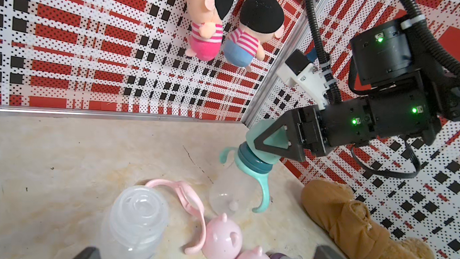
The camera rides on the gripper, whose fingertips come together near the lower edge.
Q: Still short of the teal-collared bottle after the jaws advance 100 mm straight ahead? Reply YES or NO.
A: YES.
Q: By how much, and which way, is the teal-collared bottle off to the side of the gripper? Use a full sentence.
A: The left/right gap between the gripper fingers and the teal-collared bottle measures 65 mm to the right.
